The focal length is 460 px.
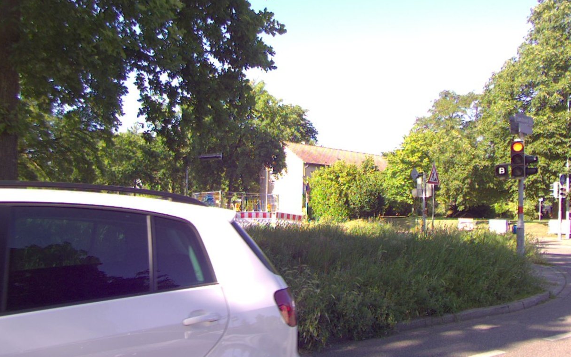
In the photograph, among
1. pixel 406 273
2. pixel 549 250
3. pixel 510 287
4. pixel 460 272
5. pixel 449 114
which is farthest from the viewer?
pixel 449 114

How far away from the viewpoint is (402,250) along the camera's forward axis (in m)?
8.30

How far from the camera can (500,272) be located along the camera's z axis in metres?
8.42

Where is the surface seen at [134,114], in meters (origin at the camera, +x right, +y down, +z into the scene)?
(-2.58, -1.04, 7.78)

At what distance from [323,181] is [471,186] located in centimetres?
1443

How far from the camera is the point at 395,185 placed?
49705mm

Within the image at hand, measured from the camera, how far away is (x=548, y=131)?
30552 mm

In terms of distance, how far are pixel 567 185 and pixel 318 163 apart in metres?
24.2

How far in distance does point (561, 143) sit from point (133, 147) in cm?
3726

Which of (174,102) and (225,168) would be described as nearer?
(174,102)

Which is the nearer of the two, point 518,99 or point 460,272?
point 460,272

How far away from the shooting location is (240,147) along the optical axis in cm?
3133

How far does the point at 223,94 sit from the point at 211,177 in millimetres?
27096

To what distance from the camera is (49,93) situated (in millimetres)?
7542

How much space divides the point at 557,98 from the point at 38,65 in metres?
37.0

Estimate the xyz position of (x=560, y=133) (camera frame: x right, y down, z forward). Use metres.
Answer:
(18.01, -2.80, 32.22)

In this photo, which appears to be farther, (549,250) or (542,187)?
(542,187)

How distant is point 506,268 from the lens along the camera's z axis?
846cm

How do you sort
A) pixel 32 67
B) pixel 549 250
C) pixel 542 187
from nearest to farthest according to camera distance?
pixel 32 67 < pixel 549 250 < pixel 542 187

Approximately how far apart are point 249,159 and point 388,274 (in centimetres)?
2507

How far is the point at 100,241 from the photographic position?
206 cm

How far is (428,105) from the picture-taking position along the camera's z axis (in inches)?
2501

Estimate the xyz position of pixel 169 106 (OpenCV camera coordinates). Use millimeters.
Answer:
(-1940, -1154, 7642)
